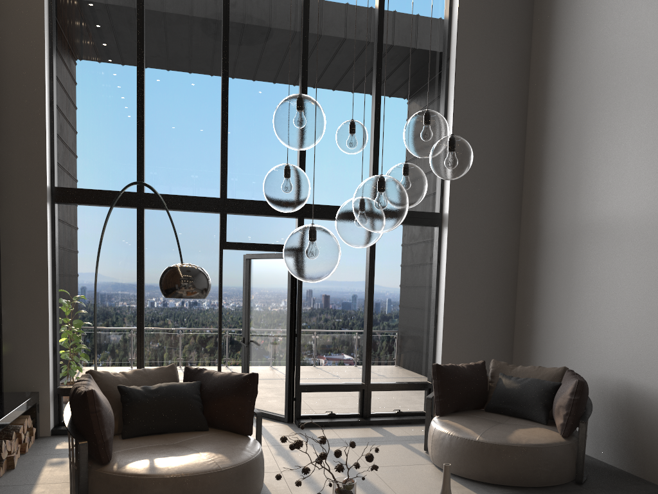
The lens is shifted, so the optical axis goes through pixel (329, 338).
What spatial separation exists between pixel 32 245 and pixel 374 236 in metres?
4.29

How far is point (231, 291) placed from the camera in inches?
913

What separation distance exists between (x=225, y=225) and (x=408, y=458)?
3.12 meters

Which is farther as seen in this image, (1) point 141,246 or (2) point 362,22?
(2) point 362,22

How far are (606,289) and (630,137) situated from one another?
4.53 feet

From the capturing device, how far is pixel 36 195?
5487mm

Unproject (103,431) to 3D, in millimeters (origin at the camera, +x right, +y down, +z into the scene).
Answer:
(-1476, 609, 3676)

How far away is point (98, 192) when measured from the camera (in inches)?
227

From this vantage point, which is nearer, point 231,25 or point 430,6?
point 231,25

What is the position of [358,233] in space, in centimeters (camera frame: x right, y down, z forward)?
(13, -48, 257)

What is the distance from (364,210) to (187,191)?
14.0 feet

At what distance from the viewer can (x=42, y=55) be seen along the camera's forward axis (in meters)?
5.39

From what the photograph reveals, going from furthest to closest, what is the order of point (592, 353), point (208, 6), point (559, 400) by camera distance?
point (208, 6), point (592, 353), point (559, 400)

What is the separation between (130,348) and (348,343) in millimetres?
2460

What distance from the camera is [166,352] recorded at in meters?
6.18

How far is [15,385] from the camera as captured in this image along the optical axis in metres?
5.60

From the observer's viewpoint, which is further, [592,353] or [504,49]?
[504,49]

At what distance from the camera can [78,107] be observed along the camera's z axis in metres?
5.75

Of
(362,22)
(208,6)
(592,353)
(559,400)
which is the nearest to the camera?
(559,400)

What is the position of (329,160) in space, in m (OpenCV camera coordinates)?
(0.01, -2.03, 6.42)

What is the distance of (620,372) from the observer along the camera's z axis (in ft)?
17.1

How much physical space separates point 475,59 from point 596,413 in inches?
164

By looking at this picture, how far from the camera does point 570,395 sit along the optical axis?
186 inches
